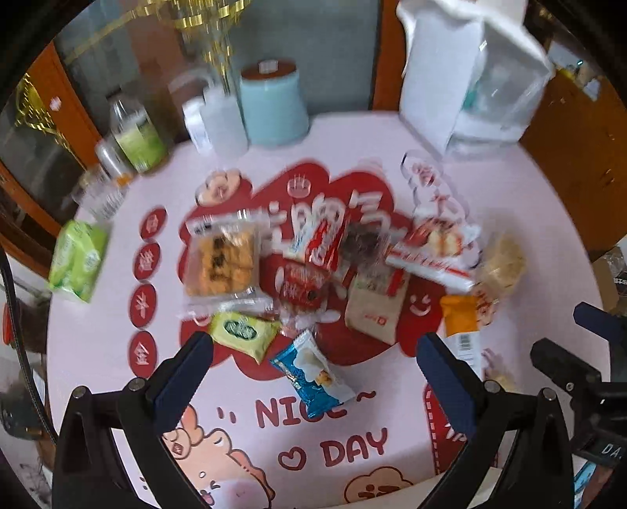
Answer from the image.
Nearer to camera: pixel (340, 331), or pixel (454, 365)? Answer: Pixel (454, 365)
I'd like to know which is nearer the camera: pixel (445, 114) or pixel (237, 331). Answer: Pixel (237, 331)
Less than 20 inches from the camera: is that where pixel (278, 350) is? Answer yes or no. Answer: Yes
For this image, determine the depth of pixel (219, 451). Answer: Approx. 7.5 inches
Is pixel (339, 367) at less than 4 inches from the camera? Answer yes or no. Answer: No
